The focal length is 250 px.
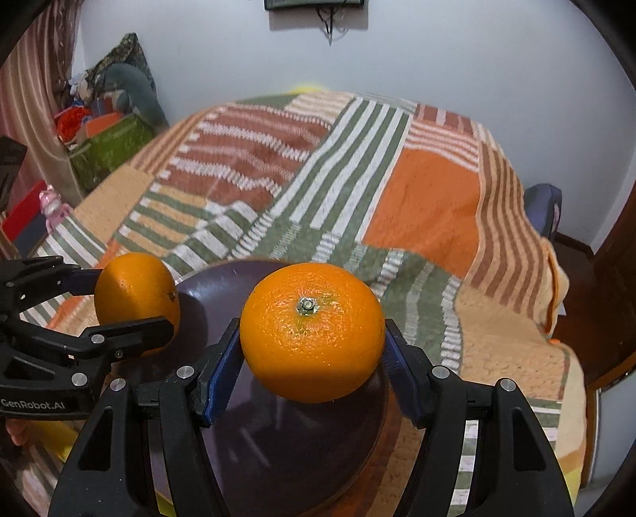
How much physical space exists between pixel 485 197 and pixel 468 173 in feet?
0.133

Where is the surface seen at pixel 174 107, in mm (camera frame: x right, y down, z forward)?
(-773, -885, 1032)

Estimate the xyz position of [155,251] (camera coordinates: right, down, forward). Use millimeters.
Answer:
(-175, -14, 237)

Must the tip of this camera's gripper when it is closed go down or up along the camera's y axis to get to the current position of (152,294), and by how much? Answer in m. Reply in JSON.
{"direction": "up", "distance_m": 0.019}

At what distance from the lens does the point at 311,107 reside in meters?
0.333

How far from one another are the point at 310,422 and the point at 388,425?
46 mm

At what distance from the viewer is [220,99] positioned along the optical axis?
0.981m

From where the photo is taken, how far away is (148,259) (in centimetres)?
12.8

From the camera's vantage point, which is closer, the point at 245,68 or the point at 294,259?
the point at 294,259

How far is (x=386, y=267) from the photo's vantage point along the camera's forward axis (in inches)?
7.86

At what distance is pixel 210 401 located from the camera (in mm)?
66

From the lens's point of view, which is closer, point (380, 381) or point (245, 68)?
point (380, 381)

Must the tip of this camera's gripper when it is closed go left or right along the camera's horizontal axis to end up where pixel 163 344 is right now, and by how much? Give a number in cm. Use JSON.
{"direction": "left", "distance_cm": 8.2}

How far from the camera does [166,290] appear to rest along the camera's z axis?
0.417ft

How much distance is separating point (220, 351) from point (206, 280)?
0.368 ft

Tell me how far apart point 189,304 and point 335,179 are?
200 millimetres

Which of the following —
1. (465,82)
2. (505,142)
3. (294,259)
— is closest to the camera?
(294,259)

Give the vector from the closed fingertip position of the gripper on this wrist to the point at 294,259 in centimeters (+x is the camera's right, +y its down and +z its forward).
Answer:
(-1.6, -4.0, 9.5)

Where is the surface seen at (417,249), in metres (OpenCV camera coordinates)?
(0.095, -0.013, 0.204)

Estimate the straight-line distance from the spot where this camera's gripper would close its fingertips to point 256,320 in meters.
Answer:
0.044

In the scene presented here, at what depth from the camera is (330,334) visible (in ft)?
0.284

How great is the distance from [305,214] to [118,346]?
208 mm

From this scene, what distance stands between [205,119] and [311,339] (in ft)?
1.262

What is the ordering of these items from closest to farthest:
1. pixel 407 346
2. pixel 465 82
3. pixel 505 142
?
1. pixel 407 346
2. pixel 465 82
3. pixel 505 142

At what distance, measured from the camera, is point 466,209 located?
0.734ft

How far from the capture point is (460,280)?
0.669 ft
